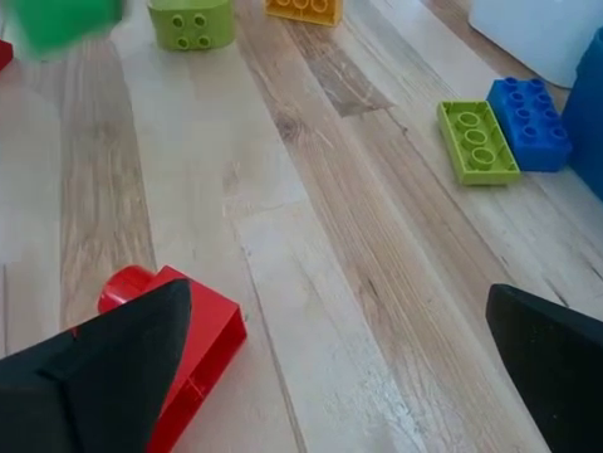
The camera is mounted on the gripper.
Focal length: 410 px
**Q: how far are the fingertips from the blue brick at (519, 98)?**
21.8 centimetres.

**Looking down the gripper's axis, how far ahead of the tips is the lime-green plastic brick at (485, 165)?**
13.4 centimetres.

**Give the lateral move that would center the gripper on the lime-green plastic brick at (485, 165).**
Right 9.3 centimetres.

**In the wrist-mounted camera's picture, how far above or below the tool's aim does the lime-green plastic brick at (485, 165) appear?**
Up 0.7 centimetres.

